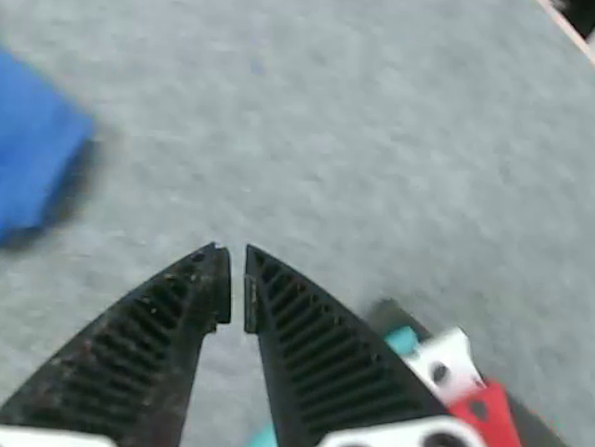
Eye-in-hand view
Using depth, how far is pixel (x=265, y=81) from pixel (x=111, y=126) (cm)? 8.5cm
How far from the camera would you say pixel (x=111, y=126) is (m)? 0.281m
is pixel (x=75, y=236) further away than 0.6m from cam no
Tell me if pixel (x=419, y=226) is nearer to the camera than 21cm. no
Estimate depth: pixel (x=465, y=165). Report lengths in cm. 34.2cm
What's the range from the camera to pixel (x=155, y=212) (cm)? 28.8cm
